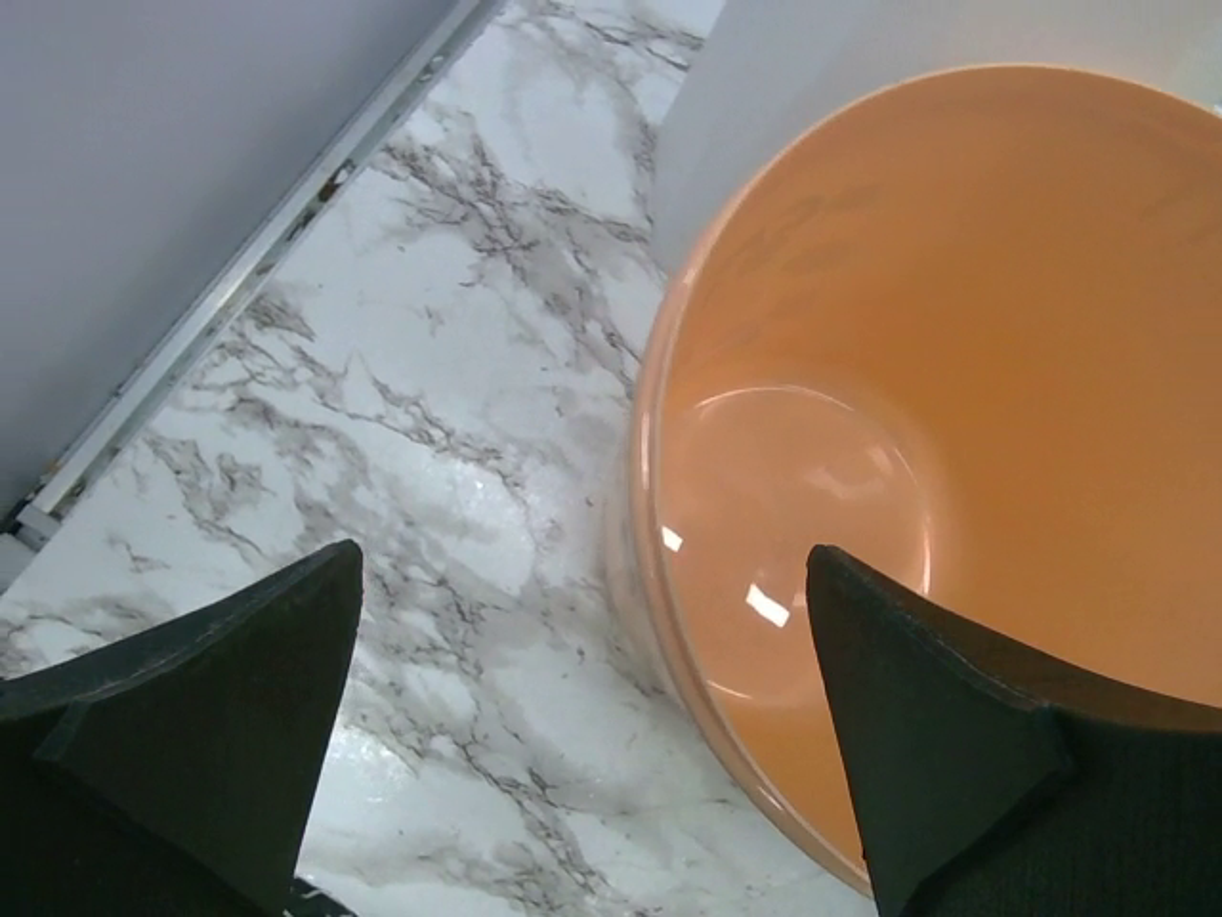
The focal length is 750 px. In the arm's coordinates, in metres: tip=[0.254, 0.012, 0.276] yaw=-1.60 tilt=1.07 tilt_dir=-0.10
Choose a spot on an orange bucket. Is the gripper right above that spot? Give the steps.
Orange bucket: pixel (955, 383)
Going straight down, the gripper lands at: (539, 596)
Error right in the picture: about 0.193 m
Error up in the picture: about 0.098 m
Picture right, in the arm's axes = (cos(yaw), sin(yaw)) = (cos(-1.60), sin(-1.60)) = (-0.029, -1.000)
Picture up, in the arm's axes = (-sin(yaw), cos(yaw)) = (1.000, -0.029)
Move = error right * picture right + error up * picture up = 0.193 * (-0.029, -1.000) + 0.098 * (1.000, -0.029) = (0.092, -0.196) m
Goal = tip + move = (0.254, 0.012) + (0.092, -0.196) = (0.346, -0.184) m
Distance to move = sqrt(0.092^2 + (-0.196)^2) = 0.217 m
Lined up (within 0.02 m)? 0.217 >= 0.02, so no
